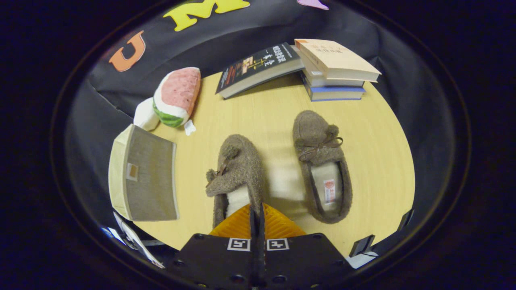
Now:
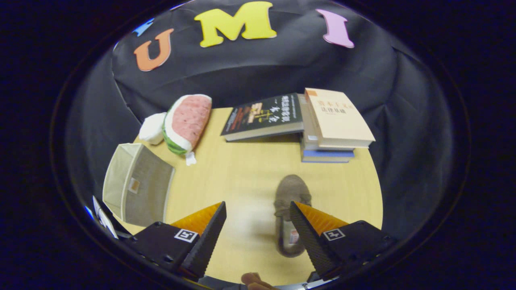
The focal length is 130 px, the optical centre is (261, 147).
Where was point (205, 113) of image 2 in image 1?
[196, 81]
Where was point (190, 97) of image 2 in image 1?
[176, 71]
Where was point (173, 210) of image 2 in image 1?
[181, 189]
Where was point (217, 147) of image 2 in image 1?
[215, 107]
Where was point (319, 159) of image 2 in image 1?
[330, 96]
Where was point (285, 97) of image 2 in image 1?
[276, 47]
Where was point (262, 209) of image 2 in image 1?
[281, 163]
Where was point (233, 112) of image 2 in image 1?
[225, 72]
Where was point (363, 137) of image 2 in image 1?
[368, 70]
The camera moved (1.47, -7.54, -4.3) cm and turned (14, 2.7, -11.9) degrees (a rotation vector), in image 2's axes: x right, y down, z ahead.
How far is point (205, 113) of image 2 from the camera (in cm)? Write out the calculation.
In image 1: (196, 81)
Lens distortion: too large to triangulate
Depth: about 47.3 cm
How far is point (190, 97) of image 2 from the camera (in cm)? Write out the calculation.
In image 1: (176, 71)
Lens distortion: too large to triangulate
Depth: about 44.1 cm
